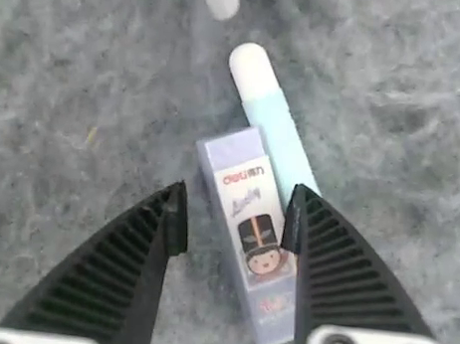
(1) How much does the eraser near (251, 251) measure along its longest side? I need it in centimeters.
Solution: 6.3 centimeters
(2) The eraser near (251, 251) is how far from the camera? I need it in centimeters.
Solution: 12.7 centimeters
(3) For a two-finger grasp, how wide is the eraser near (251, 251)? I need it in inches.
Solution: 0.7 inches
